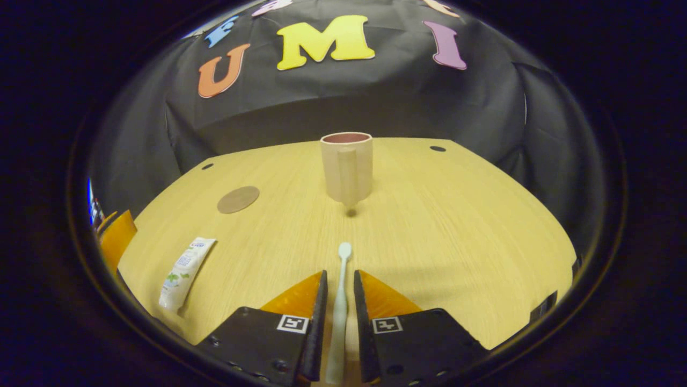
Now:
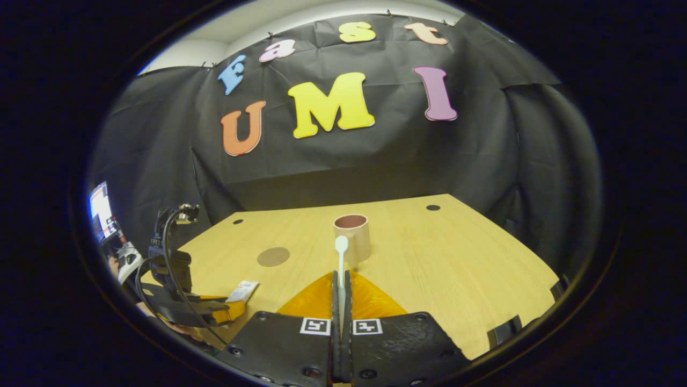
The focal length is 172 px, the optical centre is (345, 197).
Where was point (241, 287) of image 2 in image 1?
[192, 248]
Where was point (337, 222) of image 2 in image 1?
[327, 139]
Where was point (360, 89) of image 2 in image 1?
[361, 28]
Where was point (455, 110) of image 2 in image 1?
[465, 62]
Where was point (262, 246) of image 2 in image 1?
[228, 189]
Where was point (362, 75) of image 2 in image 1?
[364, 17]
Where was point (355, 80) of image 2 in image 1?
[355, 20]
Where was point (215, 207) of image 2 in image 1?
[187, 158]
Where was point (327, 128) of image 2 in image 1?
[318, 59]
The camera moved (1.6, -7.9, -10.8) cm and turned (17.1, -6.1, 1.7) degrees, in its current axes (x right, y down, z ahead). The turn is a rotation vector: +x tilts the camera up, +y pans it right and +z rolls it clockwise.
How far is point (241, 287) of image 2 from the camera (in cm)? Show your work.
In image 1: (192, 248)
Lens distortion: too large to triangulate
Depth by eye ≈ 26.5 cm
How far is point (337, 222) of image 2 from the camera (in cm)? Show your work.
In image 1: (327, 139)
Lens distortion: too large to triangulate
Depth by eye ≈ 36.7 cm
